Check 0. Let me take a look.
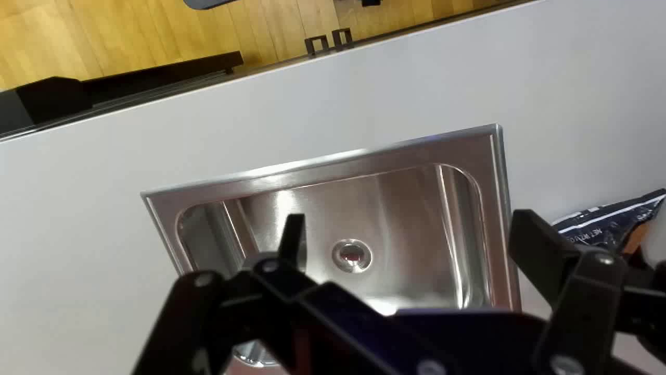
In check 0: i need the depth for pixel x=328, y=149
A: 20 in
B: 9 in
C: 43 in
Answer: A
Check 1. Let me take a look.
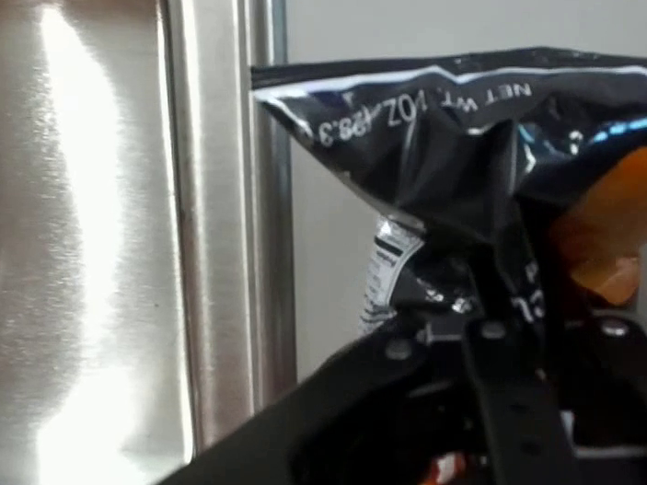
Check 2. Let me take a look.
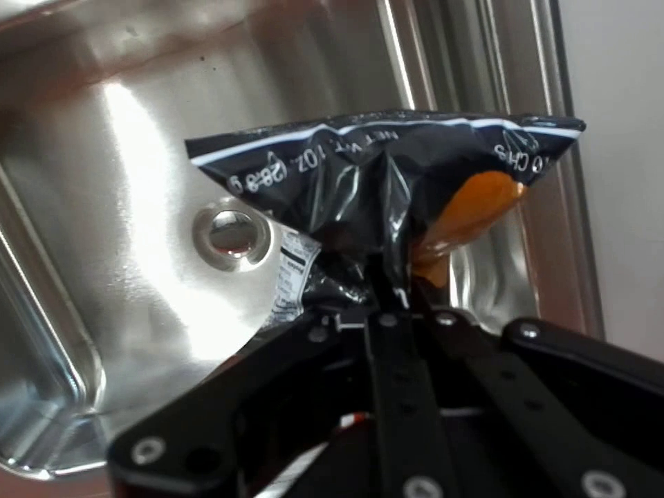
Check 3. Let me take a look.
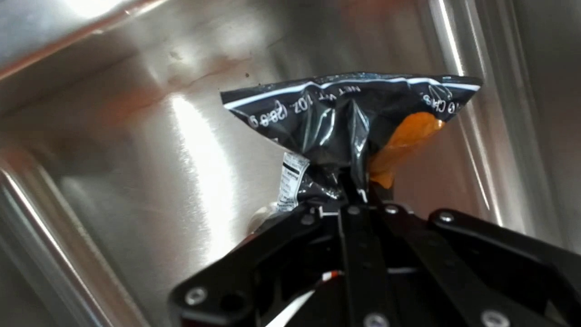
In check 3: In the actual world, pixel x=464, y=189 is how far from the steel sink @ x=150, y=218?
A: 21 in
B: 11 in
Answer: B
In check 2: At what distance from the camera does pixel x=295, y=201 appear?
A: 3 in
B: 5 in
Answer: B
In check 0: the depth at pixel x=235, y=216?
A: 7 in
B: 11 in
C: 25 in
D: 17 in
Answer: C
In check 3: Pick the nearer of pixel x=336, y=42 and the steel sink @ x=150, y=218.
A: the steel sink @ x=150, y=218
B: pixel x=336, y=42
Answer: B
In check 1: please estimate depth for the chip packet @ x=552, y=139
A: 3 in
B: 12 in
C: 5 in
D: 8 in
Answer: C
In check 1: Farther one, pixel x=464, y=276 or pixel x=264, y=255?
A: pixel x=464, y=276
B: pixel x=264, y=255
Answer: B
